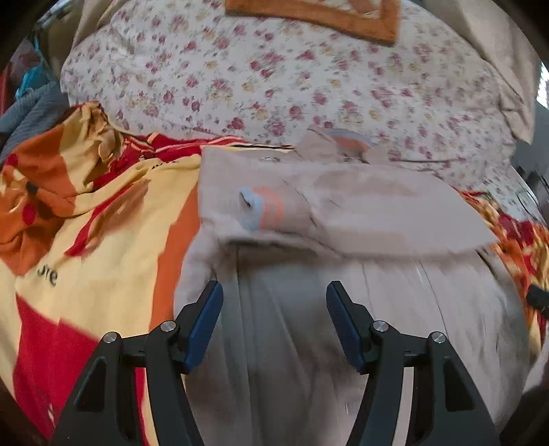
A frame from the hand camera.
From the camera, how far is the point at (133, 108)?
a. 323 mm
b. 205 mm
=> a
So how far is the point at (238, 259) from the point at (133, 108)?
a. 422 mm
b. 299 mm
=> a
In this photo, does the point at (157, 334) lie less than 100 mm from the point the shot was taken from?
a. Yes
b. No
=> a
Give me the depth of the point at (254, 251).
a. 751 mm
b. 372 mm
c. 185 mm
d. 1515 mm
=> c
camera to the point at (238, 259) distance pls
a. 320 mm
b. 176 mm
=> b
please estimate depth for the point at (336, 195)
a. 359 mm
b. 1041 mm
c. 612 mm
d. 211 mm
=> d
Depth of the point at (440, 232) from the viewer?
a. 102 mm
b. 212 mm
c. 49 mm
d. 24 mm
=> b
